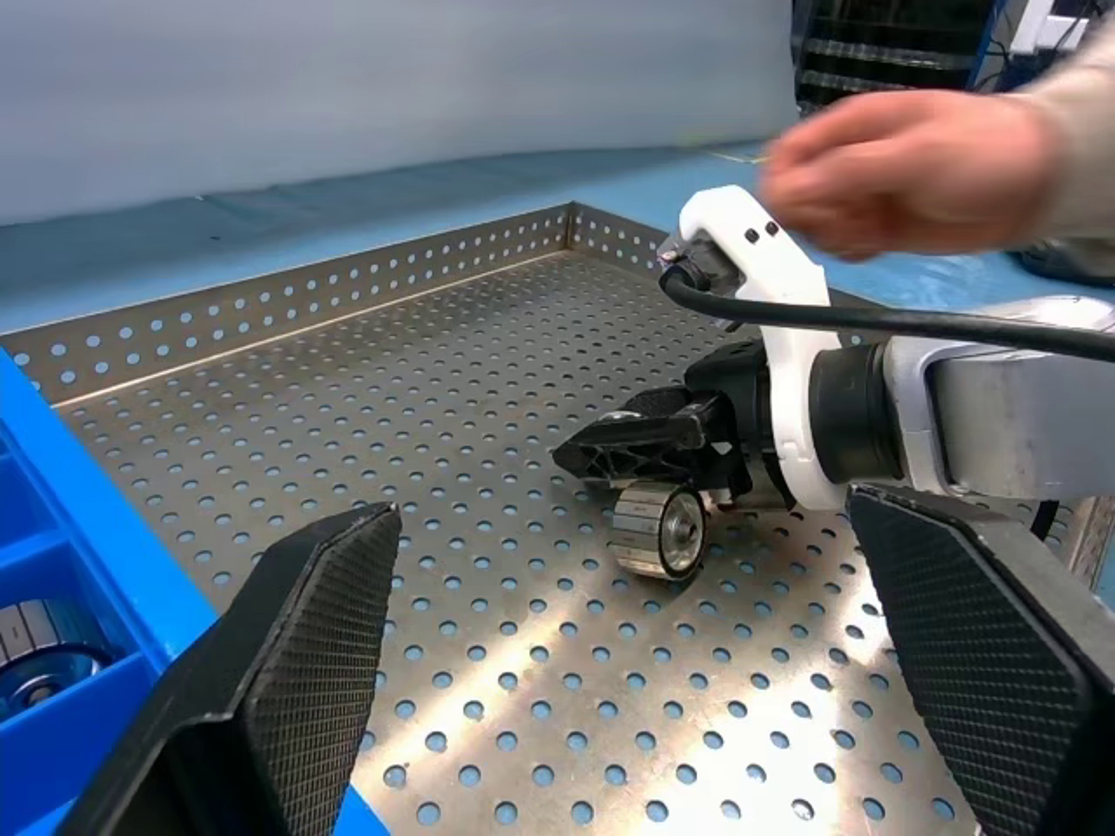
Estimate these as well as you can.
Do you know how wide the metal roller near (655, 540) is? (in cm) Best guess: 4.0 cm.
